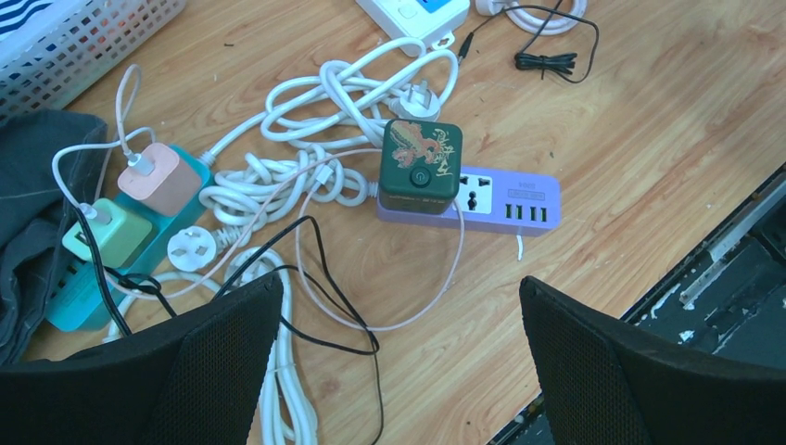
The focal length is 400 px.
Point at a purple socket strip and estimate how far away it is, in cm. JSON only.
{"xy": [509, 199], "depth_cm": 34.4}
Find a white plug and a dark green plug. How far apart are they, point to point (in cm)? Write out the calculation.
White plug: pixel (195, 246), depth ≈ 30.3 cm
Dark green plug: pixel (421, 144), depth ≈ 28.2 cm
Difference across the image ≈ 18.6 cm
Depth difference = 30.3 - 28.2 = 2.1 cm
Straight-line distance = √(difference across the image² + depth difference²) = √(18.6² + 2.1²) = 18.7 cm
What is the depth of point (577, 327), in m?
0.097
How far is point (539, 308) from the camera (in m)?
0.122
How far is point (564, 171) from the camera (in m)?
0.389
